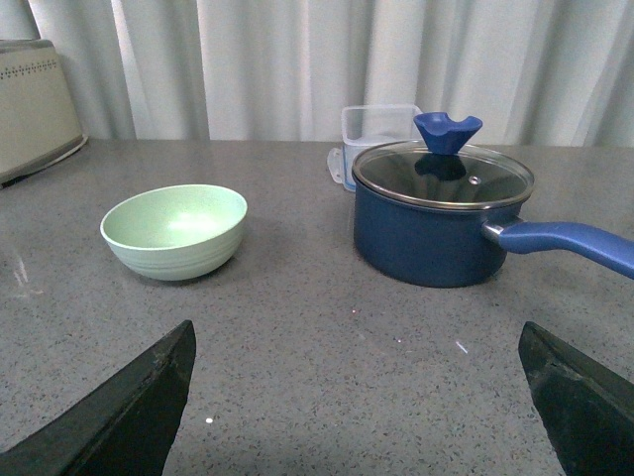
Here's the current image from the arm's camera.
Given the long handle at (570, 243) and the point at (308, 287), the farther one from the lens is the point at (308, 287).
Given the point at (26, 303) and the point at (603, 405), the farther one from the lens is the point at (26, 303).
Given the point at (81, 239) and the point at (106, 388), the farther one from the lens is the point at (81, 239).
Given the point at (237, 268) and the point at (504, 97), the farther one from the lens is the point at (504, 97).
